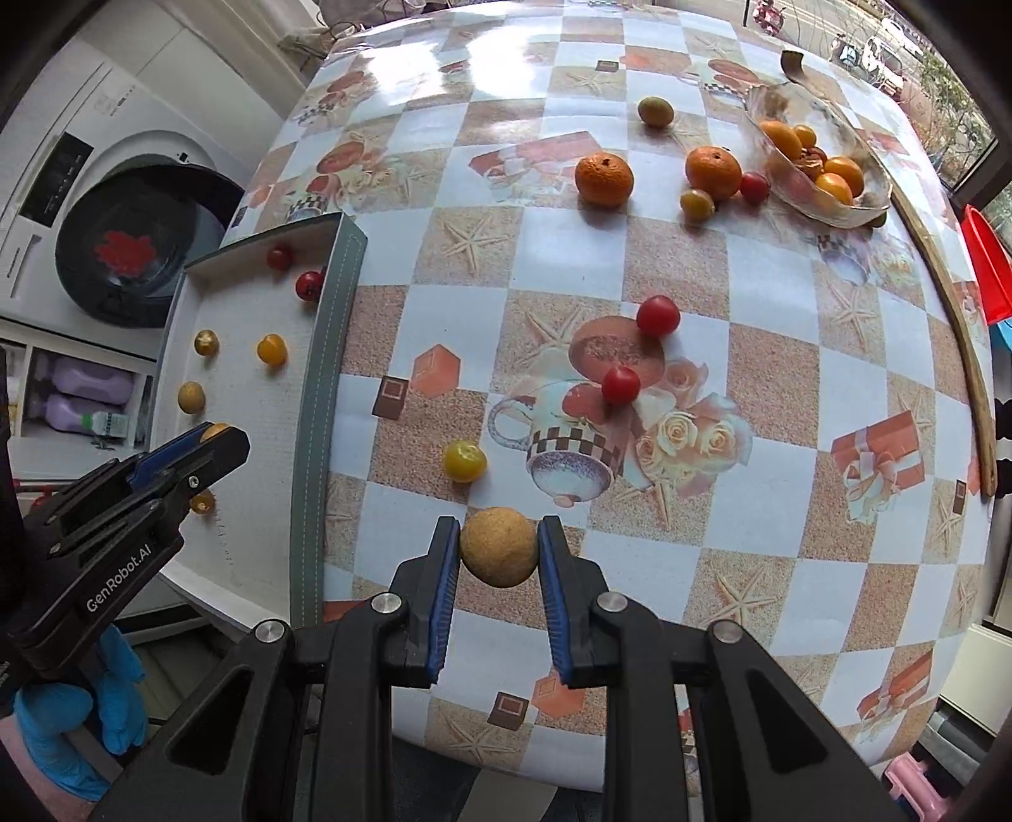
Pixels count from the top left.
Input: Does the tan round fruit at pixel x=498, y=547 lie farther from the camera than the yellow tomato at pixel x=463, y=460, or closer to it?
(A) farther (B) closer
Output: B
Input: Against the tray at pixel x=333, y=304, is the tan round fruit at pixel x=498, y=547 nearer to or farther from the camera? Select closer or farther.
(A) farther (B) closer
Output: B
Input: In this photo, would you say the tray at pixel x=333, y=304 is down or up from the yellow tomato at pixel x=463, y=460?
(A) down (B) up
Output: B
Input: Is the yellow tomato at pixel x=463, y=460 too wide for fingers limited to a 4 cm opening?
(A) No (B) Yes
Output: A
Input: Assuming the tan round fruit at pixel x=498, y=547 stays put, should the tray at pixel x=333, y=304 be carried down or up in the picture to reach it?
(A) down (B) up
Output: A
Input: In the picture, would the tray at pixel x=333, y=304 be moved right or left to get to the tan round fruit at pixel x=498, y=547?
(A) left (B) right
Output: B
